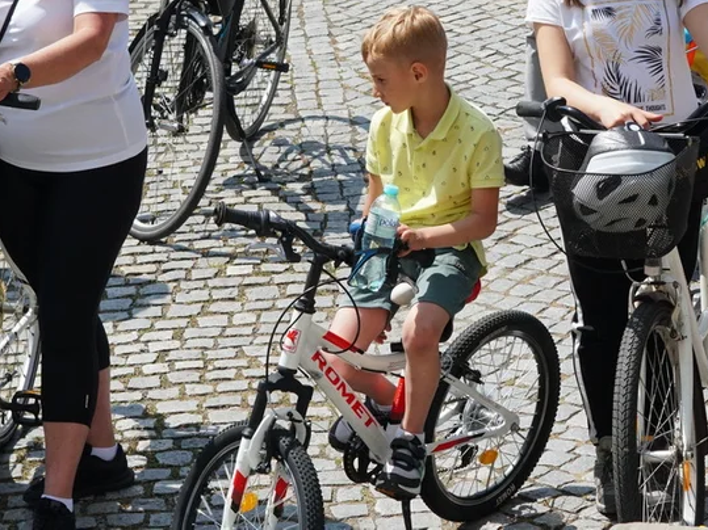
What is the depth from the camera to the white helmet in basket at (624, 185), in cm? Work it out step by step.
Edges: (625, 125), (625, 232)
Actual span across the view ≈ 24.0 cm
Span in pixels = 232 − 125 = 107 px
Focal length ≈ 3490 px
Depth = focal length × actual span ÷ span in pixels = 3490 × 24.0 ÷ 107 = 782.8 cm
